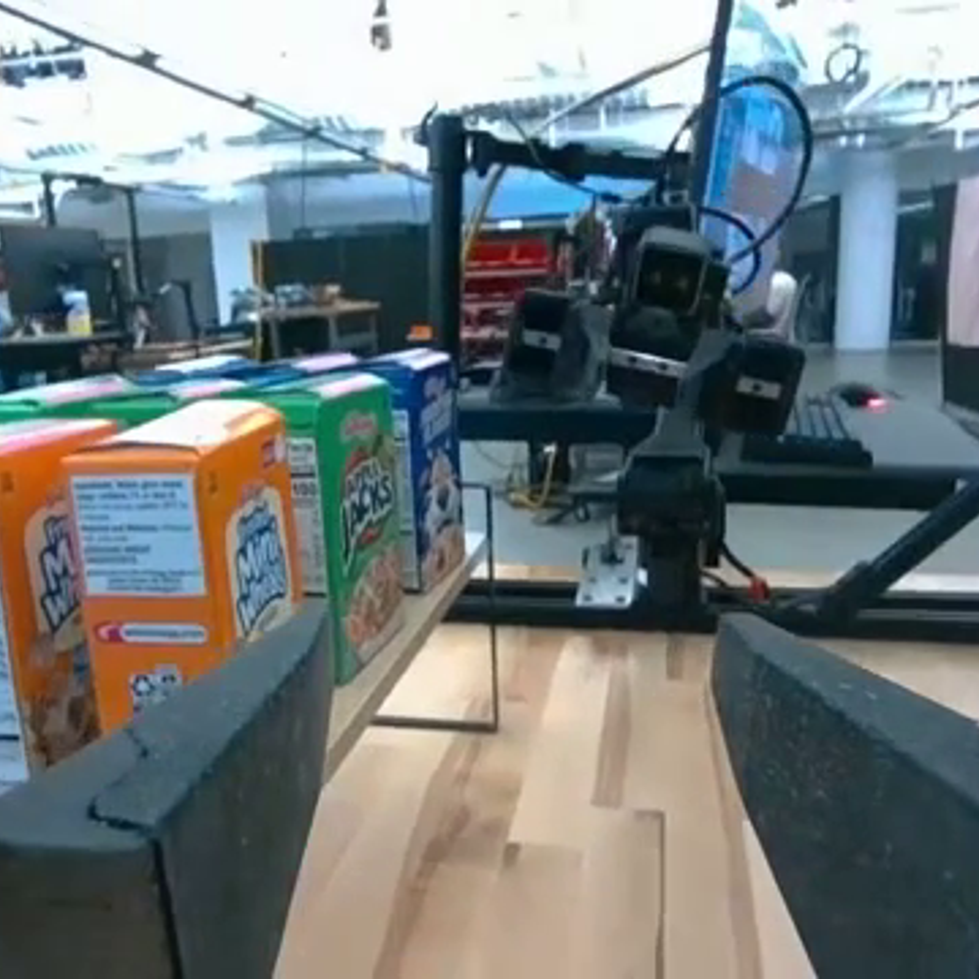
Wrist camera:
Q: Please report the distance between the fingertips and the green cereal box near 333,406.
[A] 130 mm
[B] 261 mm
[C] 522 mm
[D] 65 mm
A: B
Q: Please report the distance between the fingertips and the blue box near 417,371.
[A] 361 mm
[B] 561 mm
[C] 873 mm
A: A
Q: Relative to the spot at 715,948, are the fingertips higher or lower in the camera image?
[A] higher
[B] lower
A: A
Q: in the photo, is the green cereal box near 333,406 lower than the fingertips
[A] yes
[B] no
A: B
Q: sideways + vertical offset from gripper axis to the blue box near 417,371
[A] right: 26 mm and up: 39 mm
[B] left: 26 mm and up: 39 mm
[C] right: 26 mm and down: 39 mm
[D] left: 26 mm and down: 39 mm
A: D
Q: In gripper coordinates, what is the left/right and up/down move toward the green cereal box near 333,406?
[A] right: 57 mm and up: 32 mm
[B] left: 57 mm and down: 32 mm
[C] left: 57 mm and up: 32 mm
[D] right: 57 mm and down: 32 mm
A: B
